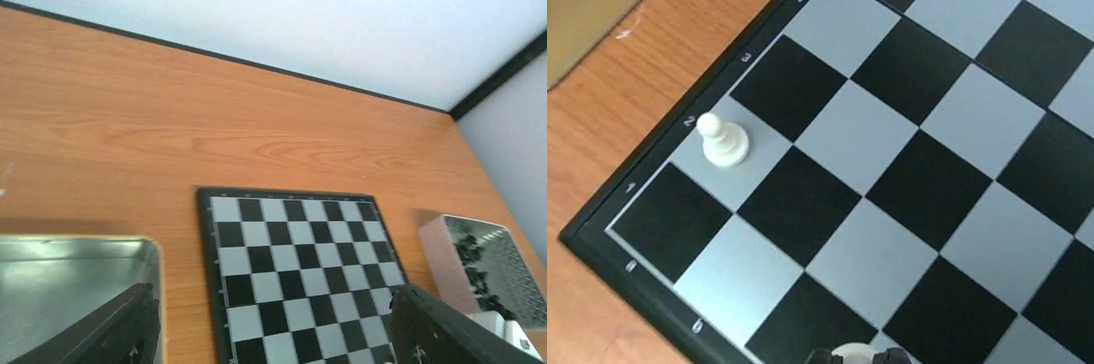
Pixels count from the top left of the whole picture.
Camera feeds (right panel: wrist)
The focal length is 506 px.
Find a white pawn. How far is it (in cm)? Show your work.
Pixel: (719, 140)
Edges: (711, 162), (729, 122)
Span in pixels = sqrt((729 - 711)^2 + (162 - 122)^2) = 44 px
Real span ≈ 1.5 cm
Depth = focal length * real span / span in pixels = 506 * 1.5 / 44 = 17.2 cm
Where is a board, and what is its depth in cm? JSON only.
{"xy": [1061, 87], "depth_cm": 17.8}
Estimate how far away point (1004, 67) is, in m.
0.181
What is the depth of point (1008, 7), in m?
0.187
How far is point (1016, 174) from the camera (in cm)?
17.2
